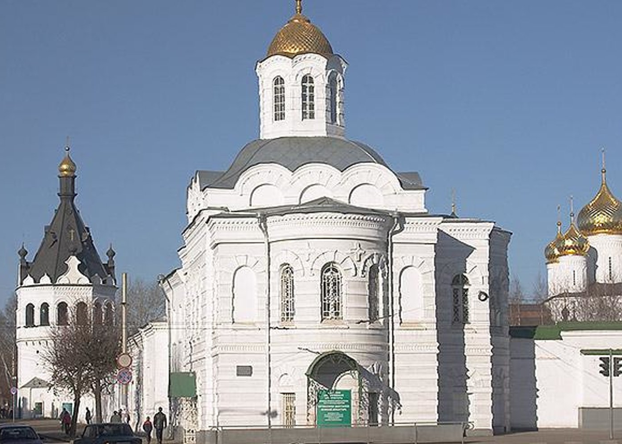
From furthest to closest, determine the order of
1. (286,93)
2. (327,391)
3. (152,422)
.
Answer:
(152,422) → (286,93) → (327,391)

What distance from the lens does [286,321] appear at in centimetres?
5134

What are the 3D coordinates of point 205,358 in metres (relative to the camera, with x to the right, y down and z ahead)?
(-4.23, 5.45, 54.43)

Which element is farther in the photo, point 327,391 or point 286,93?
point 286,93

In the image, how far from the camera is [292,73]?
5876 cm

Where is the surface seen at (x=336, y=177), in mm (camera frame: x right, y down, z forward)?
(1009, -1785, 54237)

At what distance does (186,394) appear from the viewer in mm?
56728

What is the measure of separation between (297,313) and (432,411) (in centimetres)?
665

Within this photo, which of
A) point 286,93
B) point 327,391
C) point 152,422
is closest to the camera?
point 327,391

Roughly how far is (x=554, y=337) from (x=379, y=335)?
10953mm

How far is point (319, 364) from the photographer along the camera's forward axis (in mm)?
50137

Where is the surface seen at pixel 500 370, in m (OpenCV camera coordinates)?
(8.01, 6.26, 57.37)

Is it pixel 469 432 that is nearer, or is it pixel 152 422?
pixel 469 432

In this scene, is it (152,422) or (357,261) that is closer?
(357,261)

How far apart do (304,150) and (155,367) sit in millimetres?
19967

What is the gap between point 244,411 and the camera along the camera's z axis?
50.9 meters

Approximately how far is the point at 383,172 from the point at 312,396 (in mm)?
9897

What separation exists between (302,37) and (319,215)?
38.9ft

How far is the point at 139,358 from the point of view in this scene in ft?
259

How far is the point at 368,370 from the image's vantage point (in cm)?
5105

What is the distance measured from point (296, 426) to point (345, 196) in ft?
31.8

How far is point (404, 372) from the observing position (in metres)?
52.5

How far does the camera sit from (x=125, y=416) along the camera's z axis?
259 feet
